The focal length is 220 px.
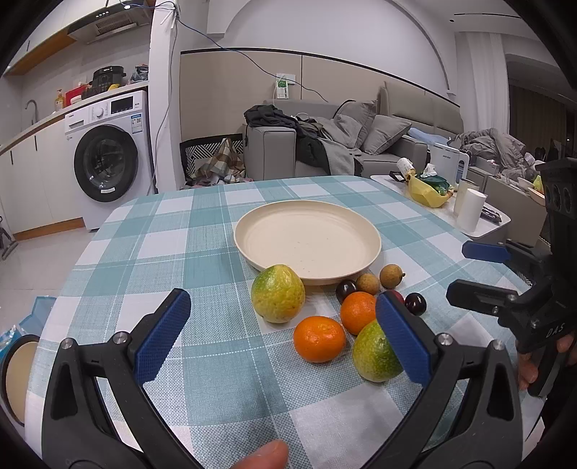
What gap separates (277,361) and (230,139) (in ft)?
7.136

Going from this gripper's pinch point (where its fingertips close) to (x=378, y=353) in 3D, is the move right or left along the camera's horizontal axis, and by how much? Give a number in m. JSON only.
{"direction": "right", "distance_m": 0.075}

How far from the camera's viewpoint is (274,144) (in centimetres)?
136.3

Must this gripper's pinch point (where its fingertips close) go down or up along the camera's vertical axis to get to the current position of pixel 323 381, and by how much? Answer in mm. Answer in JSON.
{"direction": "down", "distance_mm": 106}

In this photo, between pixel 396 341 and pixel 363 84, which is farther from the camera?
pixel 363 84

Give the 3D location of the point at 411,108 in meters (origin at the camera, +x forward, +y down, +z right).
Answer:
(2.321, -1.588, 1.746)

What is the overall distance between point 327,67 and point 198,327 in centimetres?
257.1

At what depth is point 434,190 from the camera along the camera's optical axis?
78.5cm

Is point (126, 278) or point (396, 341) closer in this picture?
point (396, 341)

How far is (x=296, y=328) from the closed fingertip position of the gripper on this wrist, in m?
0.092

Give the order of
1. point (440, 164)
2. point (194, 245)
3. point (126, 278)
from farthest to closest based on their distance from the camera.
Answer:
point (440, 164) → point (194, 245) → point (126, 278)

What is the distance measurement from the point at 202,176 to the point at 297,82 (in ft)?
4.541

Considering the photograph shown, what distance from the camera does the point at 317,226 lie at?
0.425 metres

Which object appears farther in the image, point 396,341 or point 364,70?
point 364,70

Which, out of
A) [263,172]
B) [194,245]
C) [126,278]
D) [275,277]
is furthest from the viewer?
[263,172]

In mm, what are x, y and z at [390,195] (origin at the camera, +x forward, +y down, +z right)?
(617, -94, 330)

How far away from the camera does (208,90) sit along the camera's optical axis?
1741 millimetres

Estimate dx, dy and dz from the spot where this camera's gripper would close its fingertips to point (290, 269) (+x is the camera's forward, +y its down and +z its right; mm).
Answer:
(96, 10, 9)

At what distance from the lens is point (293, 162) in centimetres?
146.7

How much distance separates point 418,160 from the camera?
1839 mm

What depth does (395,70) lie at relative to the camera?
212.2 centimetres

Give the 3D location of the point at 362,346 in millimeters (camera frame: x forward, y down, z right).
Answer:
(155, 98, 66)

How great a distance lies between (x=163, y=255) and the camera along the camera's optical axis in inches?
13.45

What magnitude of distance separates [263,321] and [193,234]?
24.1cm

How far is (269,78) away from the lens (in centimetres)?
185.1

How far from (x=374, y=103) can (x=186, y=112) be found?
1769 millimetres

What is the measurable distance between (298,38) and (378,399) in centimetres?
261.6
